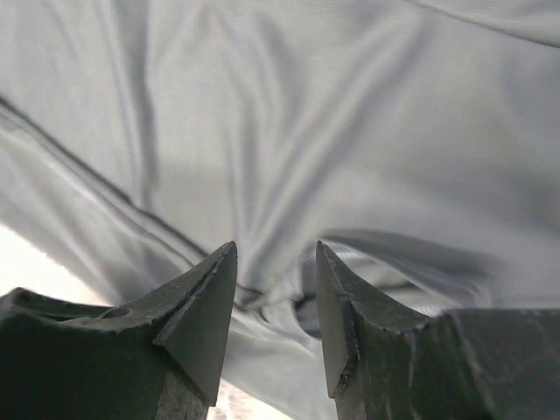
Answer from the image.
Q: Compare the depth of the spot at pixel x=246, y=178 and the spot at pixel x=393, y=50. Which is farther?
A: the spot at pixel x=246, y=178
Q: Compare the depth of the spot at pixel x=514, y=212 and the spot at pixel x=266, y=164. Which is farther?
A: the spot at pixel x=266, y=164
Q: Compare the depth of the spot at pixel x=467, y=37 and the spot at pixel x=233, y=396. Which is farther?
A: the spot at pixel x=233, y=396
